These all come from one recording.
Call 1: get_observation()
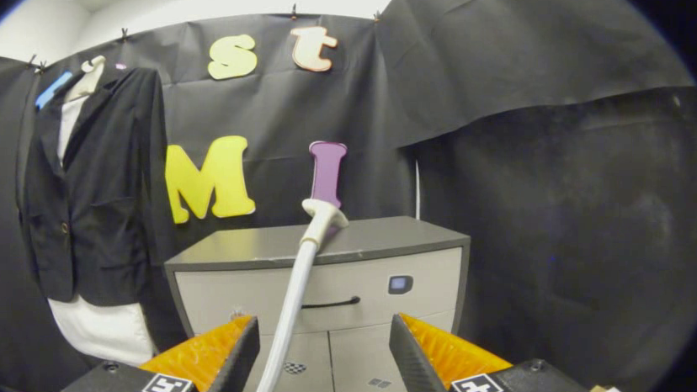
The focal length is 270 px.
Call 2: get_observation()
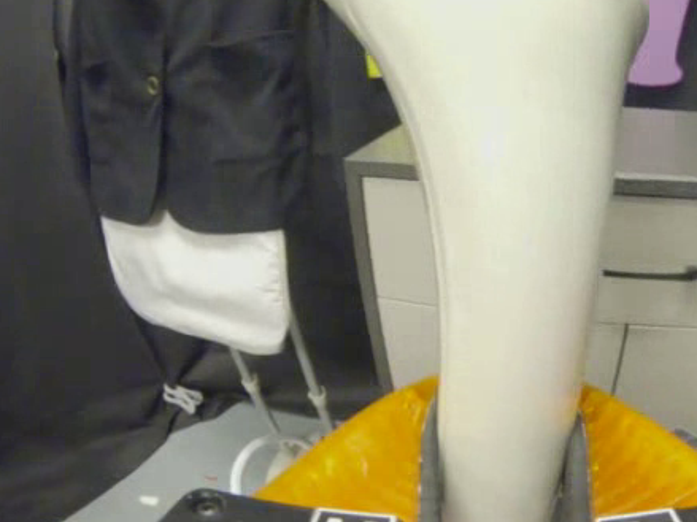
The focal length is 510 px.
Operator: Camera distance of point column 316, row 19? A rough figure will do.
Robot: Point column 316, row 19 lies at roughly 53 cm from the camera.
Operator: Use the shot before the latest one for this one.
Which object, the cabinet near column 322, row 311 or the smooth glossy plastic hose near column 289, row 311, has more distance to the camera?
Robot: In terms of distance to the camera, between the cabinet near column 322, row 311 and the smooth glossy plastic hose near column 289, row 311 the larger belongs to the cabinet.
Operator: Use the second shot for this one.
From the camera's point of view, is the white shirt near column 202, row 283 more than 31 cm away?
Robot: yep
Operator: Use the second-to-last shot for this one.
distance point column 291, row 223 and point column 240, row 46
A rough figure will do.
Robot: The distance separating point column 291, row 223 and point column 240, row 46 is roughly 88 cm.
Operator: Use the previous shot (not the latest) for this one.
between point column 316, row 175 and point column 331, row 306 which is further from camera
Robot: Between point column 316, row 175 and point column 331, row 306, the greater distance from the camera belongs to point column 316, row 175.
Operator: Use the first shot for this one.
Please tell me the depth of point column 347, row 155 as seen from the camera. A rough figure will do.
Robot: Point column 347, row 155 has a depth from the camera of 105 cm.
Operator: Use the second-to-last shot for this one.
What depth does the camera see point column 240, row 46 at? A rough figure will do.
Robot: Relative to the camera, point column 240, row 46 sits at a depth of 90 cm.
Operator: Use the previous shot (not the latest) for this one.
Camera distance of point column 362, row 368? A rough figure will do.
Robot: Point column 362, row 368 has a depth from the camera of 44 cm.
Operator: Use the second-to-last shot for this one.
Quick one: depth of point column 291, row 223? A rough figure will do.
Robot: Point column 291, row 223 sits 99 cm from the camera.
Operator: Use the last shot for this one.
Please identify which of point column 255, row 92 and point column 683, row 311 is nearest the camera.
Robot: Of the two, point column 255, row 92 and point column 683, row 311, the one nearest the camera is point column 683, row 311.
